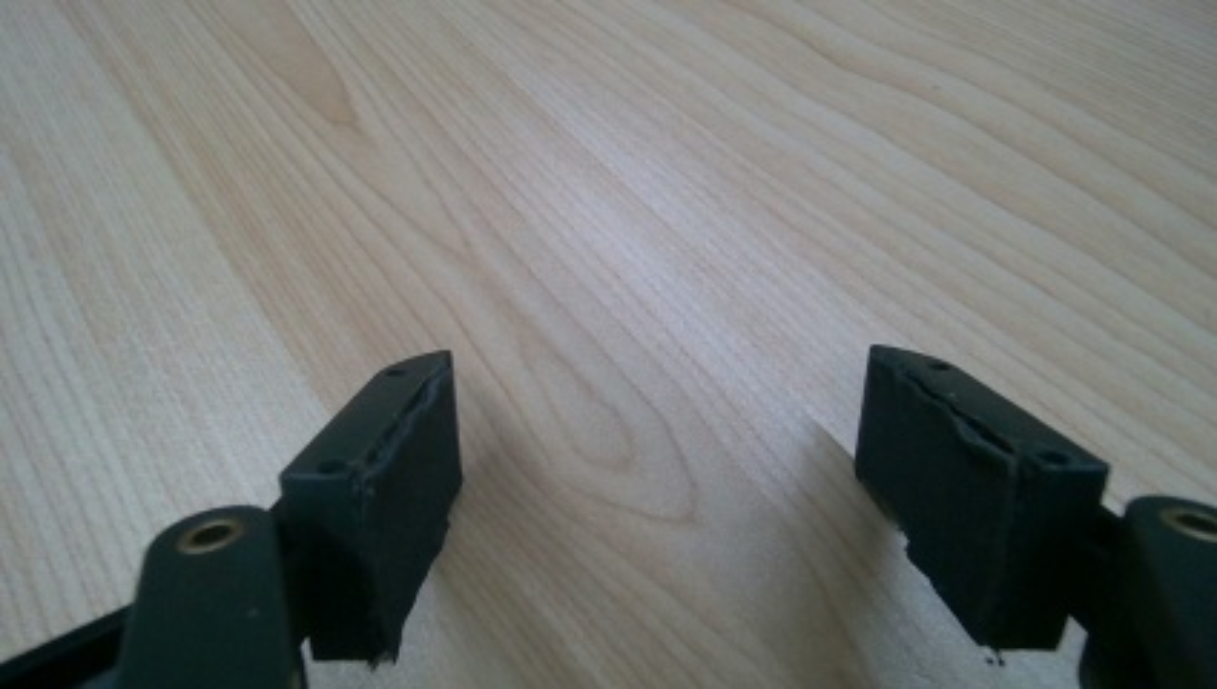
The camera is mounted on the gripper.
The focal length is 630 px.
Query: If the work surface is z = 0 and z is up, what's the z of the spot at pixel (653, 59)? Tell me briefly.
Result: Its height is 0 millimeters.
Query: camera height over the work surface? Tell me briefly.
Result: It's 103 millimeters up.
